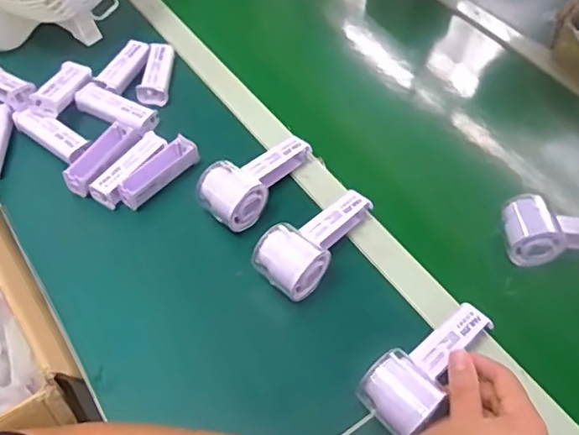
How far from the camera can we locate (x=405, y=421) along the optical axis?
44.5cm

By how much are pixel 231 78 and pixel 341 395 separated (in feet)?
1.547

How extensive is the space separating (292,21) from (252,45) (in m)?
0.103

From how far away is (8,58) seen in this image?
81.3 centimetres

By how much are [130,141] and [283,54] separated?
0.581 m

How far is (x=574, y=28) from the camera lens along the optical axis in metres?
0.791

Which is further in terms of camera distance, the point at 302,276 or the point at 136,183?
the point at 136,183

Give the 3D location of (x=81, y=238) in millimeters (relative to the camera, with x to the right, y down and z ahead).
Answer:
(-239, 24, 640)

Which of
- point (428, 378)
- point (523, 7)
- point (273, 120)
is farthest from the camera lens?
point (523, 7)

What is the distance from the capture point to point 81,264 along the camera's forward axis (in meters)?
0.629

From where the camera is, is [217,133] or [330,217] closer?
[330,217]

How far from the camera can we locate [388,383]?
0.462m

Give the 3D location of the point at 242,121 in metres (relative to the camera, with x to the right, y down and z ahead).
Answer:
(-0.068, -0.137, 0.792)

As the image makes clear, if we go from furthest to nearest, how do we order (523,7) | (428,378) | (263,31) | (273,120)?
1. (263,31)
2. (523,7)
3. (273,120)
4. (428,378)

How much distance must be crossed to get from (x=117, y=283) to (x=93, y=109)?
9.05 inches

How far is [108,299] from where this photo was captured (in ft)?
1.992

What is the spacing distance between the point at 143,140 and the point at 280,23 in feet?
1.914

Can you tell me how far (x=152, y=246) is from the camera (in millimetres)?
620

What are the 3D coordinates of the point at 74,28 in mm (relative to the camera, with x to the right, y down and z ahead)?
(-304, -267, 786)

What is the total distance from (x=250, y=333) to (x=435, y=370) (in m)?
0.179

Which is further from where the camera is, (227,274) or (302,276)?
(227,274)

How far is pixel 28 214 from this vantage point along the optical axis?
0.650 m

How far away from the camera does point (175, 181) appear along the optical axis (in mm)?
657
